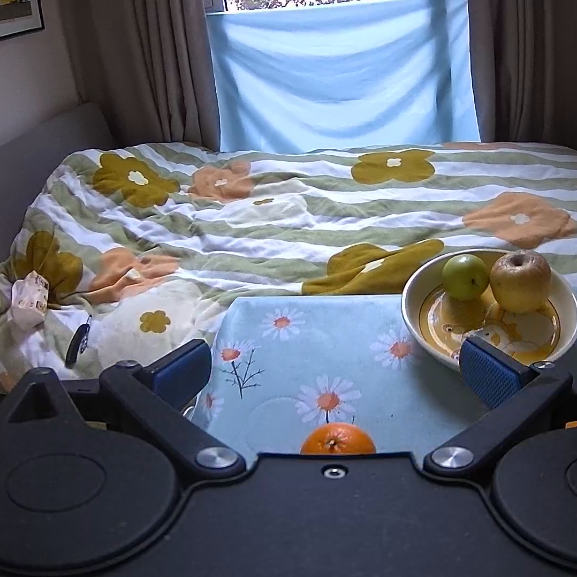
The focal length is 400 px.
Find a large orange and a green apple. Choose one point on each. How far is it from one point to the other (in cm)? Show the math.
Large orange: at (336, 438), depth ~ 28.2 cm
Green apple: at (464, 273), depth ~ 43.1 cm
Gap in the image plane ~ 18.6 cm
Depth gap = 43.1 - 28.2 = 14.9 cm
Straight-line distance = sqrt(gap in the image plane**2 + depth gap**2) = sqrt(18.6**2 + 14.9**2) = 23.8 cm
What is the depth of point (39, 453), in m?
0.051
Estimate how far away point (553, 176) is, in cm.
111.7
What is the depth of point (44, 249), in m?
0.905
